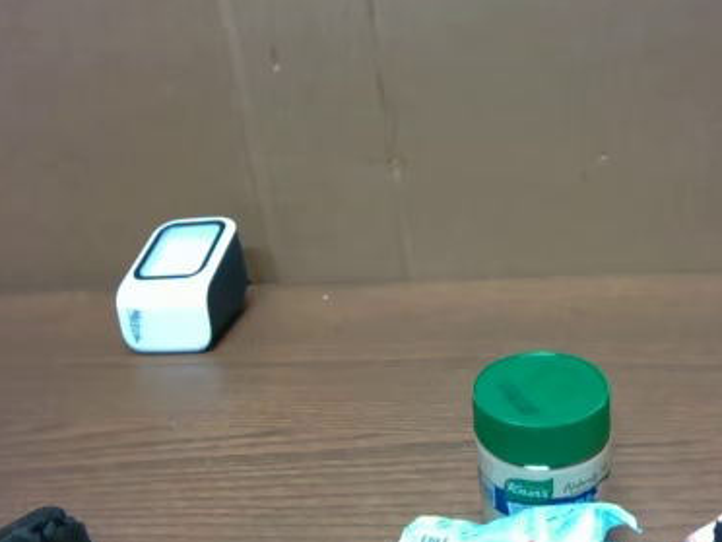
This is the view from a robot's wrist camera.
Operator: Want the green lid farther from the image centre? Push it from which side, right or left?
Robot: left
Operator: Does a leftward nudge carry the green lid away from the centre or toward the centre of the image?
Robot: toward the centre
